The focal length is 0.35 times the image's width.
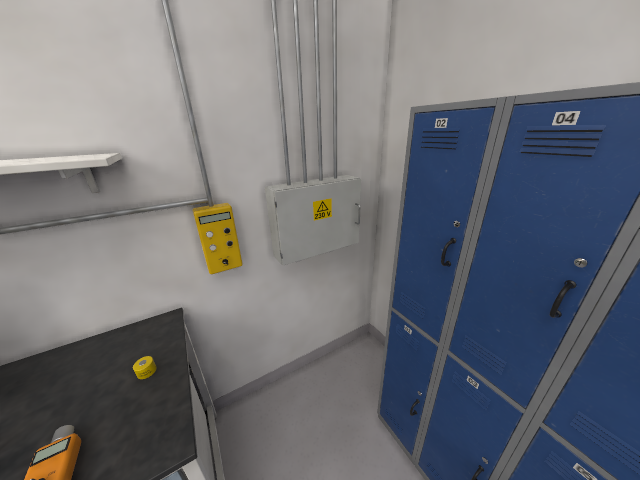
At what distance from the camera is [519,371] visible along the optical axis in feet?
2.409

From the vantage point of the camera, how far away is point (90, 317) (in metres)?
1.097

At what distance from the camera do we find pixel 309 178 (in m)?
1.407

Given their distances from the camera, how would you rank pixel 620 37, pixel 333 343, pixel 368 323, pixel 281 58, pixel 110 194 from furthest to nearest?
pixel 368 323, pixel 333 343, pixel 281 58, pixel 110 194, pixel 620 37

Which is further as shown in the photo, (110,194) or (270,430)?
(270,430)

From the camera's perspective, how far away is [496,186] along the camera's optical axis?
26.39 inches

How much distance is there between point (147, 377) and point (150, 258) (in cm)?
50.6

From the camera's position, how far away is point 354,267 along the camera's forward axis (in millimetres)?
1866

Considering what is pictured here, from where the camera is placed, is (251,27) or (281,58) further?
(281,58)

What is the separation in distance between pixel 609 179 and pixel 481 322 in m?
0.507

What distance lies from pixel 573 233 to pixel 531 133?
253 millimetres

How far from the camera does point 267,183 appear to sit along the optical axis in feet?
4.241

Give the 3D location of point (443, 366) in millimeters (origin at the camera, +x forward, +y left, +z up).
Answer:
(991, -506, -518)

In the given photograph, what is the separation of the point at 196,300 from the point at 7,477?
754 millimetres

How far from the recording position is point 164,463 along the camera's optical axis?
0.681 m

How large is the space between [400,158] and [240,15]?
1045 millimetres

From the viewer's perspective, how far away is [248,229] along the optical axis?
132.9 centimetres

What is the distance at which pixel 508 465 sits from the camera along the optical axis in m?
0.841

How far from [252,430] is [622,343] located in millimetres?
1796

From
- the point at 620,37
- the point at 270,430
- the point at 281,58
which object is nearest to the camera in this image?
the point at 620,37

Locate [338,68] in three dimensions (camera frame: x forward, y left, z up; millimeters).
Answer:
(1270, -97, 900)

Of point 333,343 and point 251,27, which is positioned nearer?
point 251,27

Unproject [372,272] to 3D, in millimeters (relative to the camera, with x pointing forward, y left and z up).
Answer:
(1996, -433, -268)
